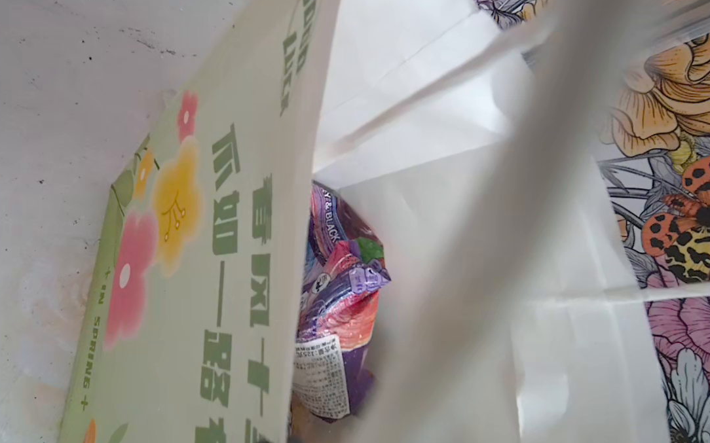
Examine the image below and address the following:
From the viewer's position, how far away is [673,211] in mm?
651

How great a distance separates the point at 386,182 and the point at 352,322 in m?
0.077

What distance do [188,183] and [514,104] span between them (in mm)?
132

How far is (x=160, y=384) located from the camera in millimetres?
138

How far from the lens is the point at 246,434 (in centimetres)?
9.3

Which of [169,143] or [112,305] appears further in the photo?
[112,305]

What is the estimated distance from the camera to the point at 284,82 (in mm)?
110

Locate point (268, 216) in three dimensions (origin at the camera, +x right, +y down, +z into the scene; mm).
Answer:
(-21, -1, 104)

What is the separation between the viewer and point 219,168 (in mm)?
132

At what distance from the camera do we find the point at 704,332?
0.616 m

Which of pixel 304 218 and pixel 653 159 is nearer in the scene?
pixel 304 218

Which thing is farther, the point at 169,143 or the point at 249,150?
the point at 169,143

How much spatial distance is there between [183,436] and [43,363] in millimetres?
201

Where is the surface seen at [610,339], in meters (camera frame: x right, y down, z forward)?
(0.102, 0.045, 0.203)

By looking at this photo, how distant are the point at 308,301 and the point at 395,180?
0.262 ft

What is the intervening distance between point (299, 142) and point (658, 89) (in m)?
0.730

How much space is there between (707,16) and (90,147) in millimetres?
740

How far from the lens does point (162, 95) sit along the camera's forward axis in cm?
34.6

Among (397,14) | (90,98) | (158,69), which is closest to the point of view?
(397,14)

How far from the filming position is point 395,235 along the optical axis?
25.8cm

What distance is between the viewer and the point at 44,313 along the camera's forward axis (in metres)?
0.256

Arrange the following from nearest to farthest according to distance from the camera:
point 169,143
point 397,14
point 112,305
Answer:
point 397,14 → point 169,143 → point 112,305

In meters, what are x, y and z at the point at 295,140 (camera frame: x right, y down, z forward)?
(-0.015, -0.018, 0.101)
